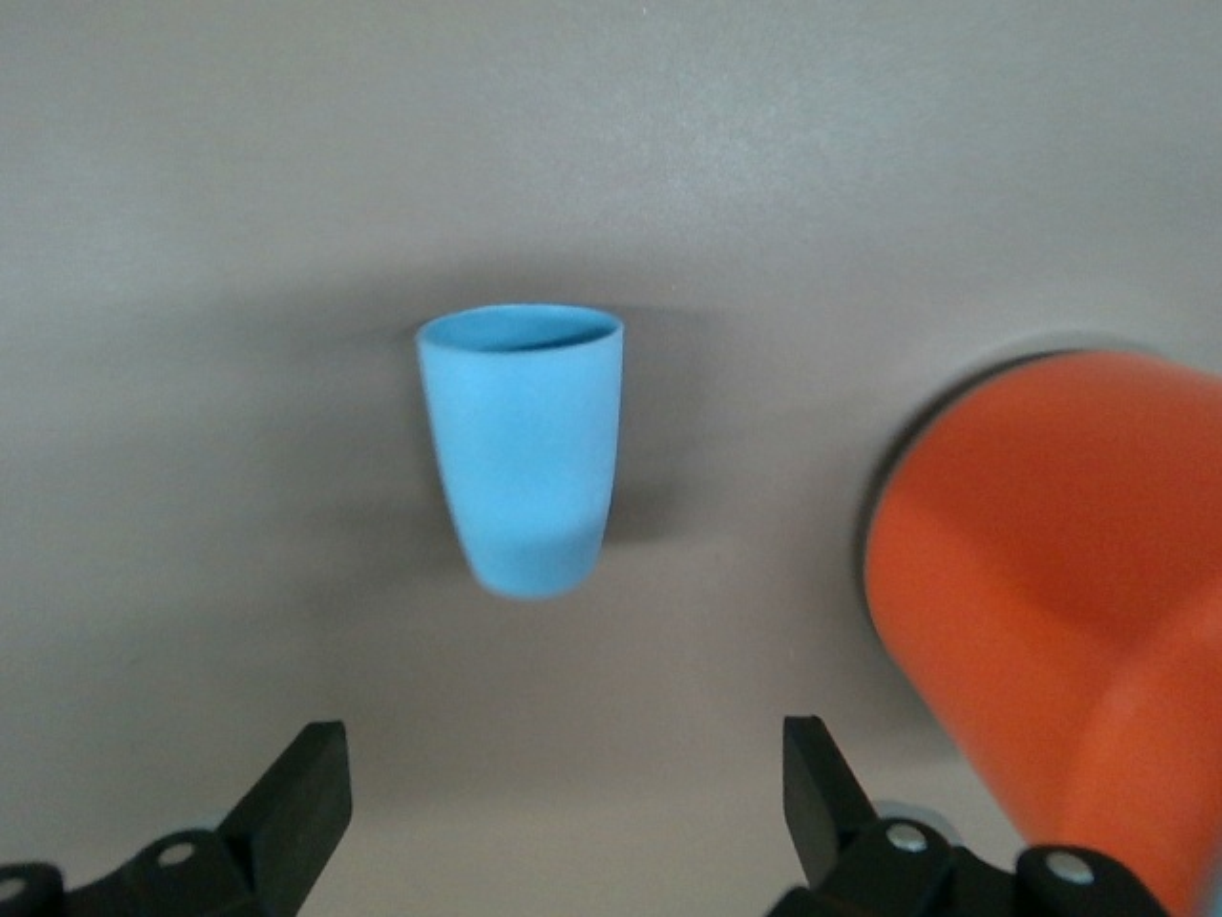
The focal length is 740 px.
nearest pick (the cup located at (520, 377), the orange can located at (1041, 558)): the orange can
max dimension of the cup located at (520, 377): 12.2 cm
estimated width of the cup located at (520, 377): 7.0 cm
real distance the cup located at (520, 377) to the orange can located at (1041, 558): 17.7 cm
